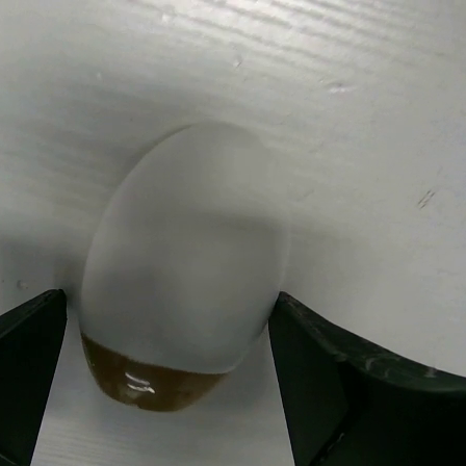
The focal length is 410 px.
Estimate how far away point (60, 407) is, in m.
0.17
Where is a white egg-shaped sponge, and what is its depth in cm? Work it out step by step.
Position in the image: (187, 261)
Opposite edges: (131, 405), (239, 129)
Apparent span = sqrt((239 - 131)^2 + (405 - 129)^2) = 296 px
Physical span ≈ 10.8 cm
Depth = focal length * physical span / apparent span = 410 * 10.8 / 296 = 15.0 cm
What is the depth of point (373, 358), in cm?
8.4
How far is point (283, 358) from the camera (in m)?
0.13
